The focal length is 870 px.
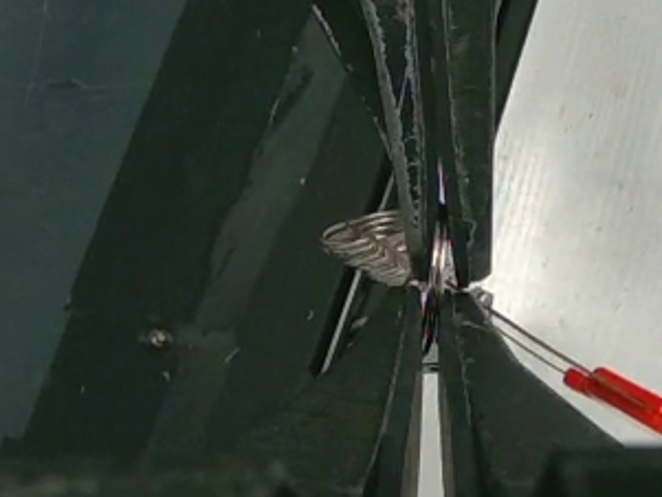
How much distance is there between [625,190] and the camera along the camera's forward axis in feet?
1.175

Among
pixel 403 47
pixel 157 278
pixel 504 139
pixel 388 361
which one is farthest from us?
pixel 157 278

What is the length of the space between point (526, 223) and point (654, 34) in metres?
0.102

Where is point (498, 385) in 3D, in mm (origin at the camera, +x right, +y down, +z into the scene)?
(19, 15, 97)

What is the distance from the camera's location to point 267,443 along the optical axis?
0.085 metres

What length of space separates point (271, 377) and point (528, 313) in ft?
0.393

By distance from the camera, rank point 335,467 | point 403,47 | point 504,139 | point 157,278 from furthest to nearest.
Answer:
point 157,278
point 504,139
point 403,47
point 335,467

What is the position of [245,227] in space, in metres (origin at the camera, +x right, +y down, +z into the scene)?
(-0.039, -0.010, 0.419)

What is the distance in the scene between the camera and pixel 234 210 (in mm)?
422

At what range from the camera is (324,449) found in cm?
8.2

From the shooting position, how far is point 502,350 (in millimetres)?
110

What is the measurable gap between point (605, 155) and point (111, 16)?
0.271m

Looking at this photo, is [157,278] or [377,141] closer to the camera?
[377,141]

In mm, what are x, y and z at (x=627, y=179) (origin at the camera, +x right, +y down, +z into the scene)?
(127, -30, 358)

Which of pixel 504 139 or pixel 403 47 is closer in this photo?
pixel 403 47

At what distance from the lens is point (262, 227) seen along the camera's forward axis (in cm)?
41.5

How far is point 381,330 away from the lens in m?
0.122

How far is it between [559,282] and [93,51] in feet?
0.899

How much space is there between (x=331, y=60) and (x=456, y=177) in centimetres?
29.7

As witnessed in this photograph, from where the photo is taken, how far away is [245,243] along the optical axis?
1.369 feet

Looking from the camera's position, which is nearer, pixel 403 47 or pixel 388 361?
pixel 388 361

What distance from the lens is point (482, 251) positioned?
14.0cm

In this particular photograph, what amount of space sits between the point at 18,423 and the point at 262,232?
0.152 m
